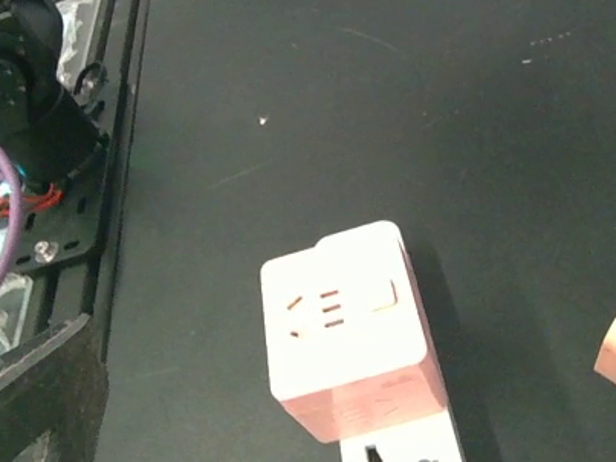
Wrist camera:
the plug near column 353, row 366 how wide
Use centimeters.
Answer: 6.1 cm
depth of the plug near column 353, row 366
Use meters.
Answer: 0.215 m
